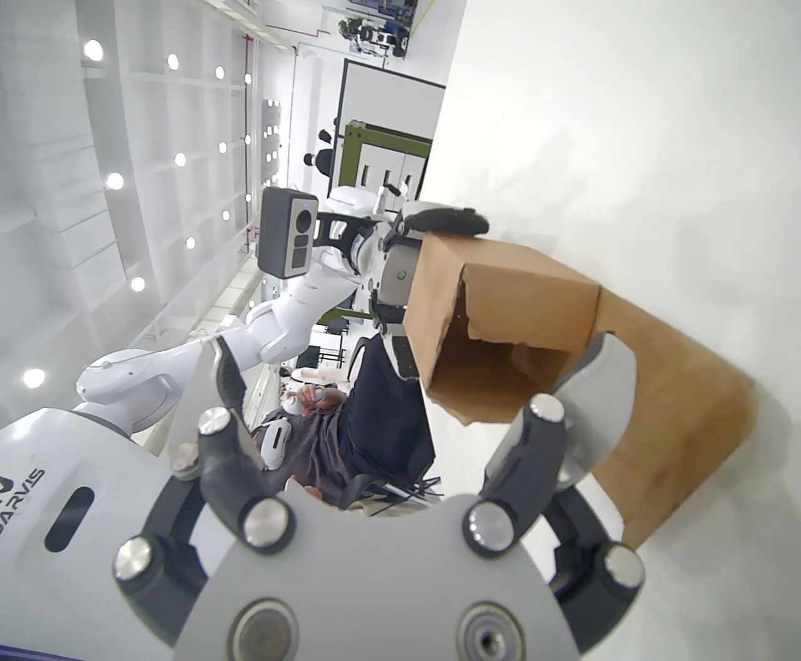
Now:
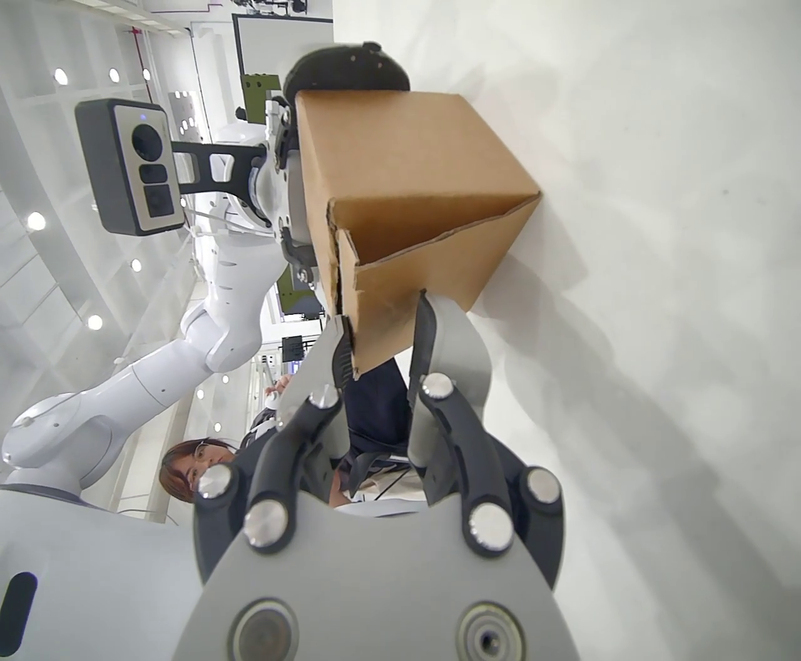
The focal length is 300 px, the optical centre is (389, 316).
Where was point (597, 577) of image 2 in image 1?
[545, 567]
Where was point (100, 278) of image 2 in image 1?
[155, 246]
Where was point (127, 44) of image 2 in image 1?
[238, 47]
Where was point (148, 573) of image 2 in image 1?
hidden
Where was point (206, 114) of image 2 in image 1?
[291, 126]
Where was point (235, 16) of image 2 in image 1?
[347, 61]
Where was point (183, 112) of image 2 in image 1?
[270, 120]
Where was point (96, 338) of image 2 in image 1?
[134, 299]
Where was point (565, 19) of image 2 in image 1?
[593, 240]
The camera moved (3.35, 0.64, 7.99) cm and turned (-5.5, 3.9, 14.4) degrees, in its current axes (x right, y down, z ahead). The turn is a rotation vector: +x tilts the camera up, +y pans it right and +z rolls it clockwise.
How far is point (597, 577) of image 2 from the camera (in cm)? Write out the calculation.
Match in image 1: (545, 567)
Lens distortion: too large to triangulate
Depth ≈ 10.0 cm
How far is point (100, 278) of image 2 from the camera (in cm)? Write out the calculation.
Match in image 1: (155, 246)
Lens distortion: too large to triangulate
Depth ≈ 453.8 cm
